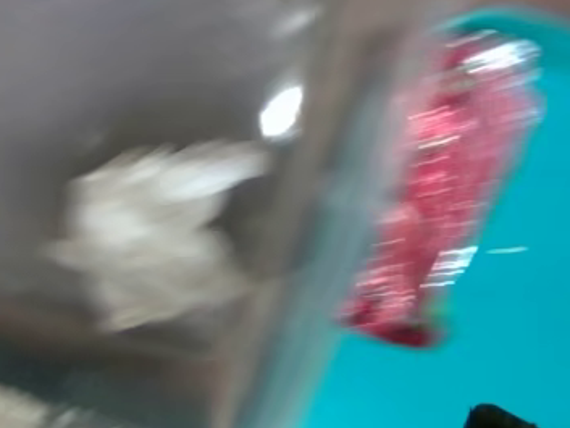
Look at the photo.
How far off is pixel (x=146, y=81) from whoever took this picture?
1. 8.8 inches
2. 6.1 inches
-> 1. 8.8 inches
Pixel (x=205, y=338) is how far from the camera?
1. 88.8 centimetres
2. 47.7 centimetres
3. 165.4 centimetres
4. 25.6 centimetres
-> 4. 25.6 centimetres
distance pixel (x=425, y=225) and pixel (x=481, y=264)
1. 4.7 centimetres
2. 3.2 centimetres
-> 1. 4.7 centimetres
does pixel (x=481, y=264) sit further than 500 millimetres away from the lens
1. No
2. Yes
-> 1. No
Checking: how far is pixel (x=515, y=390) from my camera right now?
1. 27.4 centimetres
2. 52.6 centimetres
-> 1. 27.4 centimetres
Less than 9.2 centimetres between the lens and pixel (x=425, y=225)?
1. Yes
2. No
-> 2. No
